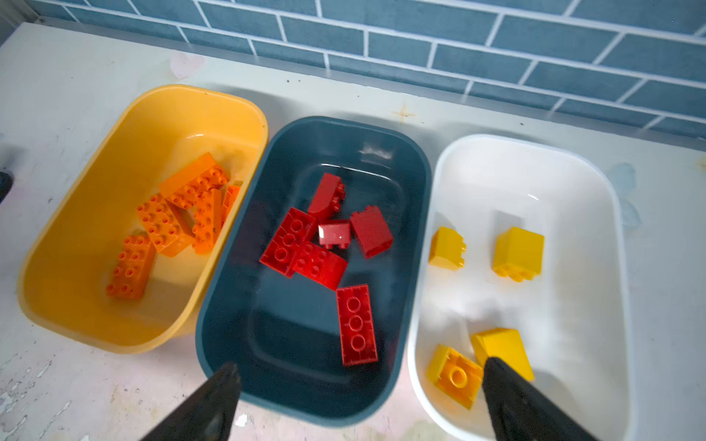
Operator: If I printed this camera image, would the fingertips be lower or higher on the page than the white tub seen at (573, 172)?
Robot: Lower.
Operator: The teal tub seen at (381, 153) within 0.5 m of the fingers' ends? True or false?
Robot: True.
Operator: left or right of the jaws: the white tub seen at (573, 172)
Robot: Right.
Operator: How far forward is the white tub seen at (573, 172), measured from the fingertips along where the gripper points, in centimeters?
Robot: 18.2 cm.
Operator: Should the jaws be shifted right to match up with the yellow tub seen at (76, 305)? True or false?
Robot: False.
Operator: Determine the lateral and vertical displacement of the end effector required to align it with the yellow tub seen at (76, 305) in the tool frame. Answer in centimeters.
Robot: Left 26.4 cm; down 7.8 cm.
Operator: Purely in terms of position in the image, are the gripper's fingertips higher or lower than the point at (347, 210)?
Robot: Lower.
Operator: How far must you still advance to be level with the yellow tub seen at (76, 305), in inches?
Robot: 4.7 in.
